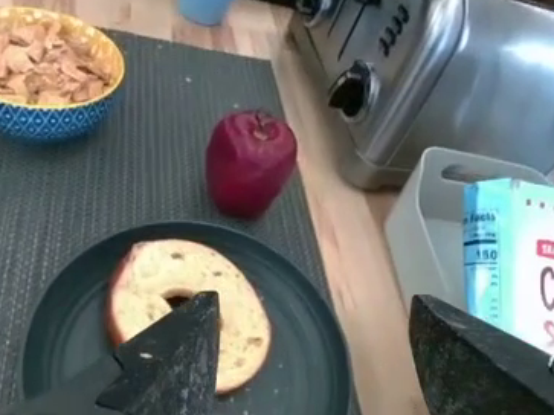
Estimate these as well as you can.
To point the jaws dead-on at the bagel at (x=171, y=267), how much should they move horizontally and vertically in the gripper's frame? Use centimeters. Shift 7.5 centimeters to the left and 7.8 centimeters down.
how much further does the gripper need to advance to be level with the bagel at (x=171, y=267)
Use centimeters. 19.1 centimeters from the fingertips.
